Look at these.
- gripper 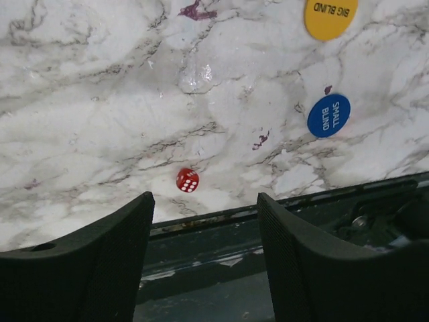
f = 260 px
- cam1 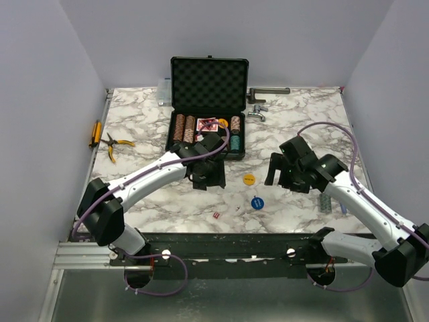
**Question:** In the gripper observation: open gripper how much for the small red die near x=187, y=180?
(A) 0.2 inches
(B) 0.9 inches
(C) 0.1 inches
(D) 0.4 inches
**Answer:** B

